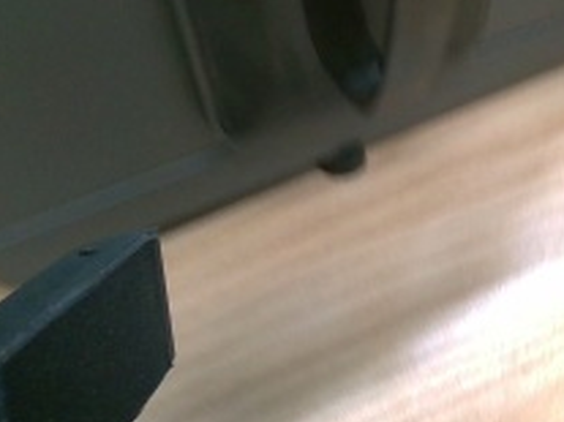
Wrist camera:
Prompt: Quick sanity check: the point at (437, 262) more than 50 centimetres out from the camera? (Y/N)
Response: N

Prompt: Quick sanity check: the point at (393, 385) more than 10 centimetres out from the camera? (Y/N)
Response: Y

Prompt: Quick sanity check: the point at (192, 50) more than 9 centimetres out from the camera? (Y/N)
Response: Y

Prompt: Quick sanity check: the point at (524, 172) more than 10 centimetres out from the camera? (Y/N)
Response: Y

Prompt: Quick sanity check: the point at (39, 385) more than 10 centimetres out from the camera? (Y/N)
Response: N

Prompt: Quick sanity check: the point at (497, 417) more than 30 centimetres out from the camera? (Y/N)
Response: N

